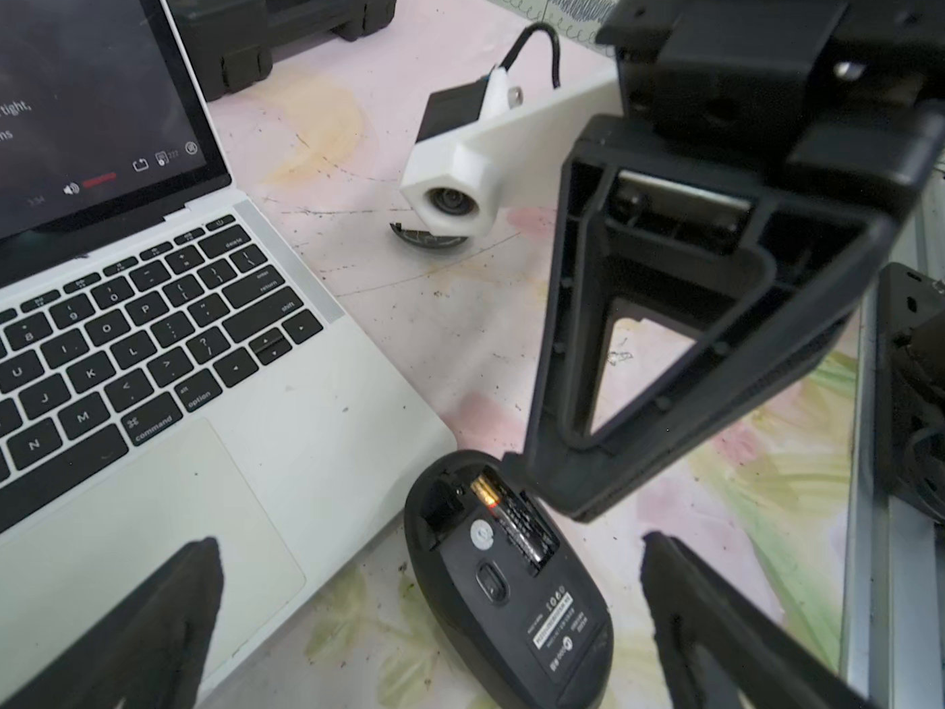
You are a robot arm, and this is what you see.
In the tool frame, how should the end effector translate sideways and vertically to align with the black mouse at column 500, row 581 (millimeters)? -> Move the gripper 26 mm to the right and 75 mm down.
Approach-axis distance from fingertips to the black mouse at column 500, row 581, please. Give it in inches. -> 1.8 in in the pointing direction.
